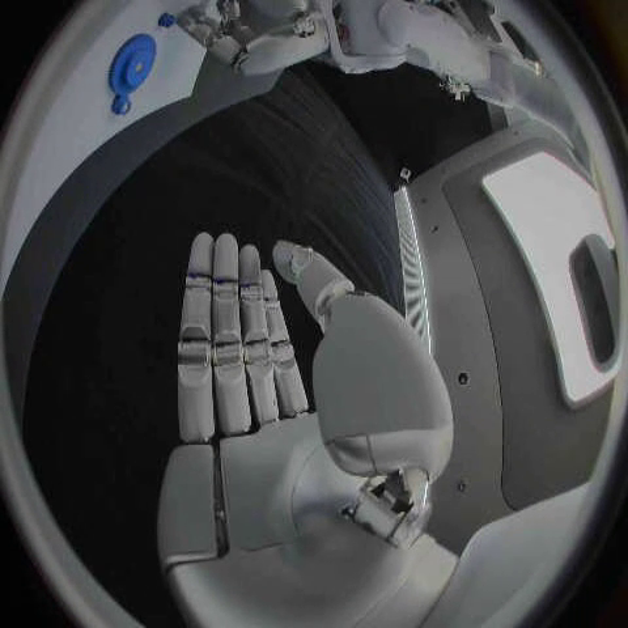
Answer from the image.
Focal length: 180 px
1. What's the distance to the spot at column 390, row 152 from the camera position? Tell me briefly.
2.20 m from the camera.
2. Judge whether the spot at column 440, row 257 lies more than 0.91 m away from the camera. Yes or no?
yes
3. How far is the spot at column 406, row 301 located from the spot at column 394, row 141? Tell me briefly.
It comes to 2.02 m.
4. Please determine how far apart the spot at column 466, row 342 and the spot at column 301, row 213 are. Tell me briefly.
Roughly 1.50 m.
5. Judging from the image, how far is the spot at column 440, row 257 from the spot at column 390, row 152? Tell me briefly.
Around 1.70 m, point to point.
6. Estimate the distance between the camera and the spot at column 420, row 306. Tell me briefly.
Around 1.63 m.
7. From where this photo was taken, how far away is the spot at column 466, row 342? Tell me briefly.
Maybe 1.10 m.
